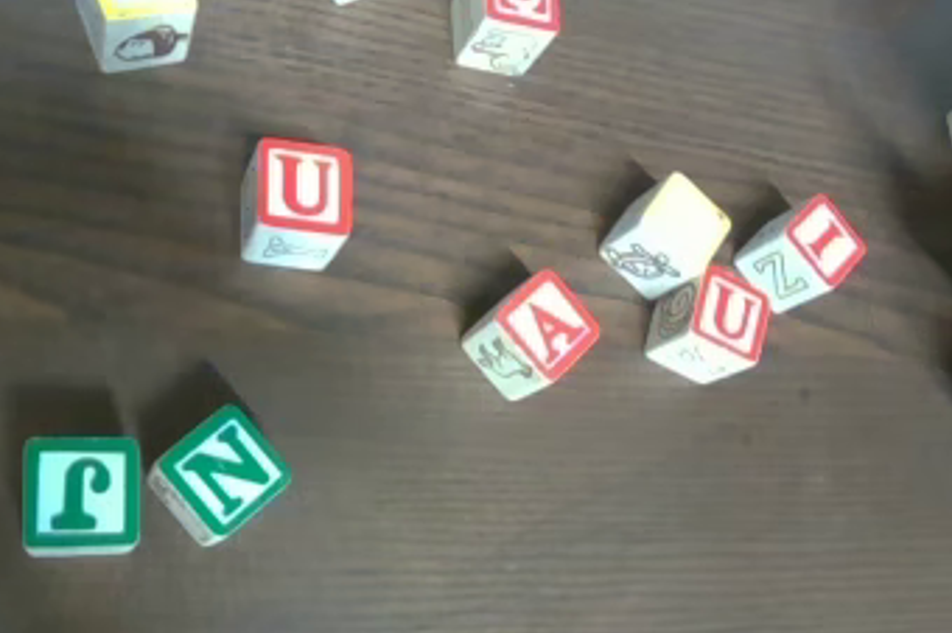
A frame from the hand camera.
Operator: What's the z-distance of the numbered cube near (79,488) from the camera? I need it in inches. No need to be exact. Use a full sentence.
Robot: In this image, the depth of the numbered cube near (79,488) is roughly 10 inches.
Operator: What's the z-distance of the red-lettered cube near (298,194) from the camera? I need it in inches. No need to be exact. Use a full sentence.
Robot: In this image, the depth of the red-lettered cube near (298,194) is roughly 11 inches.
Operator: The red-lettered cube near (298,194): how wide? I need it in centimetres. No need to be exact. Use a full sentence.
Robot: Edge to edge, the red-lettered cube near (298,194) spans 3 centimetres.
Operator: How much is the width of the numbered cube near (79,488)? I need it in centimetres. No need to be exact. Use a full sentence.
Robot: From the image, the width of the numbered cube near (79,488) is estimated at 3 centimetres.
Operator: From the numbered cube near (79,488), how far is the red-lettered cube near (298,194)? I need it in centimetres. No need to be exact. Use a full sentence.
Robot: Taking depth into account, the numbered cube near (79,488) and the red-lettered cube near (298,194) are 11 centimetres apart.
